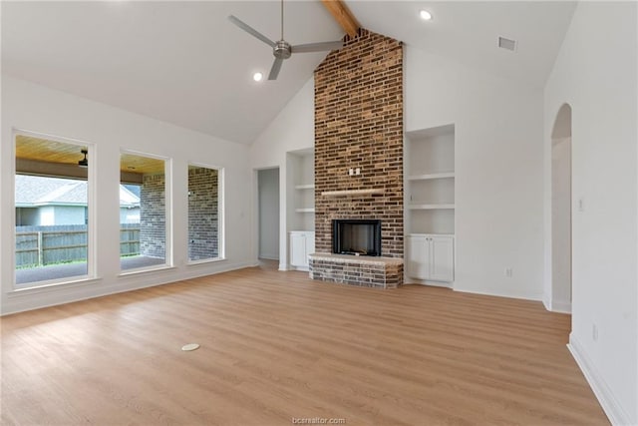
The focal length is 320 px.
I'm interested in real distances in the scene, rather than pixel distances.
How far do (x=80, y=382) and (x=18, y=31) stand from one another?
147 inches

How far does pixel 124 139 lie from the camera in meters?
5.11

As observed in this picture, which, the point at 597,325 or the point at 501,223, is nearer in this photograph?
the point at 597,325

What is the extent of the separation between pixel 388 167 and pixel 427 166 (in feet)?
2.44

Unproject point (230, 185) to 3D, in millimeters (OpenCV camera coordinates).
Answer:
(-1942, -615, 7031)

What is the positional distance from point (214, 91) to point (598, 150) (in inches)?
211

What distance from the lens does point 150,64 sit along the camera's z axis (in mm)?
4562

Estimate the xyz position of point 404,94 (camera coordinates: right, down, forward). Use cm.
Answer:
(146, -203, 546)

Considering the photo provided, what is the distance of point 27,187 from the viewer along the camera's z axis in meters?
4.22

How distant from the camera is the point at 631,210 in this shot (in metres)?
1.65

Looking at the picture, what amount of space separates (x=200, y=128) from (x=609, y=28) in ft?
19.6

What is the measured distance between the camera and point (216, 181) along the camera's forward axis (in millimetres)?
6891

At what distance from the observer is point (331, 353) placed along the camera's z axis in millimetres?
2695

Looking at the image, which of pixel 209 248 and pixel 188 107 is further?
pixel 209 248

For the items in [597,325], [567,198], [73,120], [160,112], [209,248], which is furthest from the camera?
[209,248]

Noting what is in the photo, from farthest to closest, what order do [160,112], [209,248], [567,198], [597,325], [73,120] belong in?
[209,248] > [160,112] > [73,120] > [567,198] > [597,325]

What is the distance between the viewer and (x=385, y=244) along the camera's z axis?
5.55 m

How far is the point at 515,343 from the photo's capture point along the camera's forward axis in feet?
9.44

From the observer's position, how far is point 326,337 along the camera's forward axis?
9.99 ft

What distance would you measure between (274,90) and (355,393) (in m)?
5.68

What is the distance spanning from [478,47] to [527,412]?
4.00 metres

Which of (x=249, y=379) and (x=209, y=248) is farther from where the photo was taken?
(x=209, y=248)

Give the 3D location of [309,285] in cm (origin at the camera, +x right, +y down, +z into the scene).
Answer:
(-16, 122, 534)
